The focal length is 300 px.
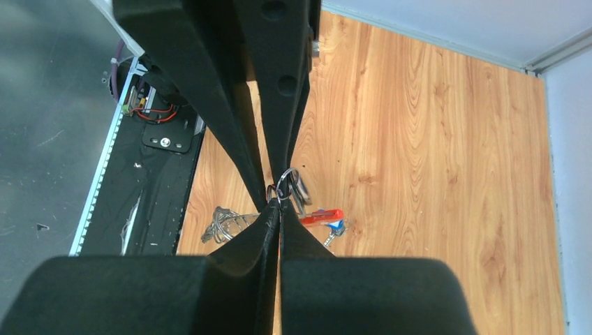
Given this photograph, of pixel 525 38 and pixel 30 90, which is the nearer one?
pixel 30 90

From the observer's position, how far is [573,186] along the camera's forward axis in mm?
607

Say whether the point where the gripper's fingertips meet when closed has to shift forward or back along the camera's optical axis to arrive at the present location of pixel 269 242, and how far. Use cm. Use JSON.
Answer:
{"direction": "back", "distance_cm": 5.8}

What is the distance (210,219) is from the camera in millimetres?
449

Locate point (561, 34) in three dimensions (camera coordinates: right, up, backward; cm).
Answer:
(57.2, 28.0, -63.6)

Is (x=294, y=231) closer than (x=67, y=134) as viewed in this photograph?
Yes

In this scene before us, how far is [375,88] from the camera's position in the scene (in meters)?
0.573

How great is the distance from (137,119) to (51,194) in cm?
15.1

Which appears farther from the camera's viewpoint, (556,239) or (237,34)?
(556,239)

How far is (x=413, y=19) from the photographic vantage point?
64.2cm

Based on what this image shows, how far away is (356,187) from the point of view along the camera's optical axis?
0.517 metres

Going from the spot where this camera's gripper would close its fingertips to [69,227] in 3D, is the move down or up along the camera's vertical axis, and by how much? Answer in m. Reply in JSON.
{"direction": "down", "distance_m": 0.064}

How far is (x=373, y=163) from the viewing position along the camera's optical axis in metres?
0.536

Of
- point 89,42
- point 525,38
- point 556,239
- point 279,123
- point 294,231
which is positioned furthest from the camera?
point 525,38

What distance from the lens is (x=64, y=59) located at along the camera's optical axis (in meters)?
0.449

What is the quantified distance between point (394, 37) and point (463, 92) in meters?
0.184

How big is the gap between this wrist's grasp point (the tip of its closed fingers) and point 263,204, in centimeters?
1.4

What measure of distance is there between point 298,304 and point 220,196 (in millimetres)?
446

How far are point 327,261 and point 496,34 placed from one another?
0.819 meters

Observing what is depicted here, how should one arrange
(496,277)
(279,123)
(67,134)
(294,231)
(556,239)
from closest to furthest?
(294,231) < (279,123) < (67,134) < (496,277) < (556,239)

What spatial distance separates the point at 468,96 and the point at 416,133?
0.163 metres

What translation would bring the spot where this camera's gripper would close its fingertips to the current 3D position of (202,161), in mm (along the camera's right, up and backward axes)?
(-136, 26, -317)

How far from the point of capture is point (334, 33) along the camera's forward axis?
579 millimetres

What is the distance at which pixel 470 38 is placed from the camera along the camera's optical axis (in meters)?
0.670

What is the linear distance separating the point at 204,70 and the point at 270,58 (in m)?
0.024

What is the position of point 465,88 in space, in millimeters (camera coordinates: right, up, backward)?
(363, 163, -626)

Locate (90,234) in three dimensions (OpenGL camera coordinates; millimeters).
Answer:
(-276, -93, -405)
